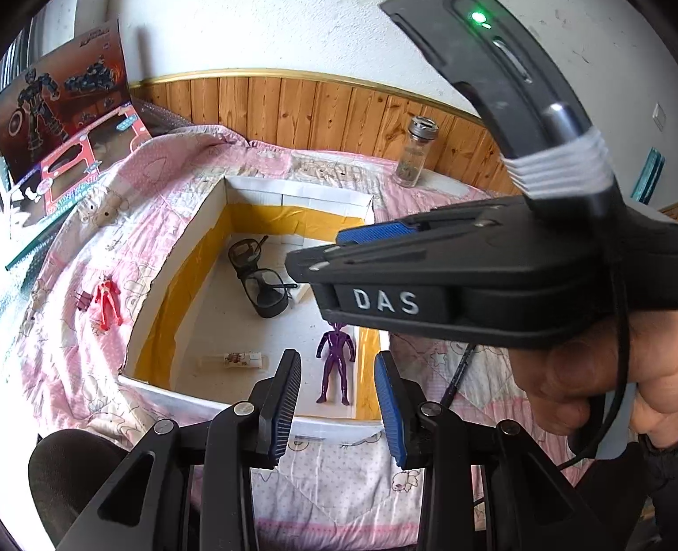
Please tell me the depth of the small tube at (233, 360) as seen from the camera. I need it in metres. ~0.298 metres
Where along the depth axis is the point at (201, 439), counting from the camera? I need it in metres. ~0.064 metres
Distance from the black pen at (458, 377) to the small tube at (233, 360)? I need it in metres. ~0.299 metres
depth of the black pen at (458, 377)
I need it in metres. ~0.333 metres
